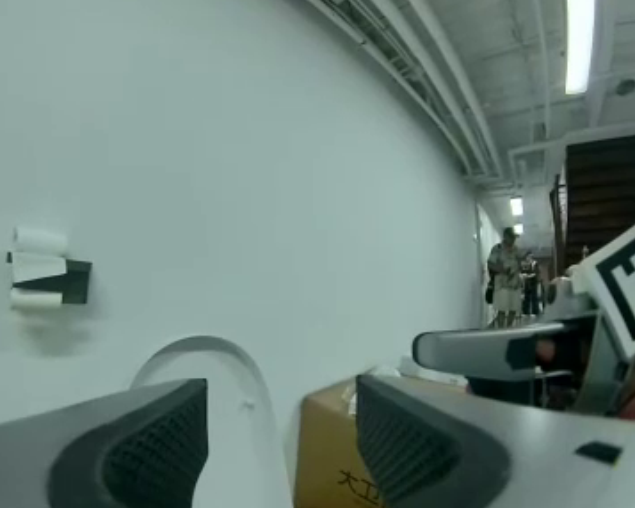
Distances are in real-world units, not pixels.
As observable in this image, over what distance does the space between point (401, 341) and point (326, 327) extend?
0.756m

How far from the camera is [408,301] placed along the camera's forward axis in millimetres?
1706

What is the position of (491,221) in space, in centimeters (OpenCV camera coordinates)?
(328.8, -59.1, 464.1)

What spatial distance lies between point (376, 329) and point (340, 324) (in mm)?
321

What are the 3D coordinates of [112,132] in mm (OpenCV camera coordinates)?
(-508, -308, 520)

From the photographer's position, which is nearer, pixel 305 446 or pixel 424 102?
pixel 305 446

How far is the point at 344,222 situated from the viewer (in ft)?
3.991

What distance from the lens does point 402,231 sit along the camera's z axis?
1.686 m

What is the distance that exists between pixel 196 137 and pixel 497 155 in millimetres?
3252

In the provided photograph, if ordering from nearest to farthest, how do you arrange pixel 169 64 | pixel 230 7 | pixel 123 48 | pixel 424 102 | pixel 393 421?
pixel 393 421, pixel 123 48, pixel 169 64, pixel 230 7, pixel 424 102

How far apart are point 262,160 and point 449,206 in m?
2.340

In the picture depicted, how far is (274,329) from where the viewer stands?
2.911 ft

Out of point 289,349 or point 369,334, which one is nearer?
point 289,349

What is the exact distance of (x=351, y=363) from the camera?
3.975 feet

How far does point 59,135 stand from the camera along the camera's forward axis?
1.386ft

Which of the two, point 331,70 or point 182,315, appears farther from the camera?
point 331,70

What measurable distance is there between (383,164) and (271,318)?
3.804 ft

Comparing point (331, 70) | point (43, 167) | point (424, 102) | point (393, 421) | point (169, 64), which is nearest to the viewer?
point (393, 421)

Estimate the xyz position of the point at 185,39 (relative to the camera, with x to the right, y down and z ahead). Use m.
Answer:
(-0.411, -0.701, 0.656)

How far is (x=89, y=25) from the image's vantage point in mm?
431

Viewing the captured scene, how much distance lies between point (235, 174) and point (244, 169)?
42 mm

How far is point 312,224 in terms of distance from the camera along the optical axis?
1.053 meters

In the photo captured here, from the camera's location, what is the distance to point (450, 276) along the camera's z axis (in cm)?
252.6
